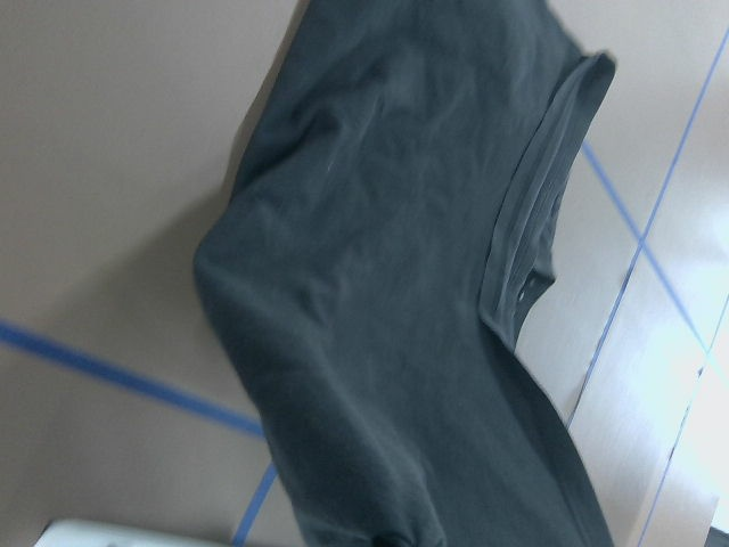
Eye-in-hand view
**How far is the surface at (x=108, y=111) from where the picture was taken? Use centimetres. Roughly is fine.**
About 28 centimetres.

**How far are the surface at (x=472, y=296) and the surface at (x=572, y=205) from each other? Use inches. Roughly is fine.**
About 8 inches.

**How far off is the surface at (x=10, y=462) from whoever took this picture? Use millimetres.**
About 276 millimetres.

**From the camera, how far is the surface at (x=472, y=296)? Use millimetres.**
About 485 millimetres.

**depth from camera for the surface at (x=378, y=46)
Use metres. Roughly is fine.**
About 0.38 metres.

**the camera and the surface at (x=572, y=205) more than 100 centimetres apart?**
No.

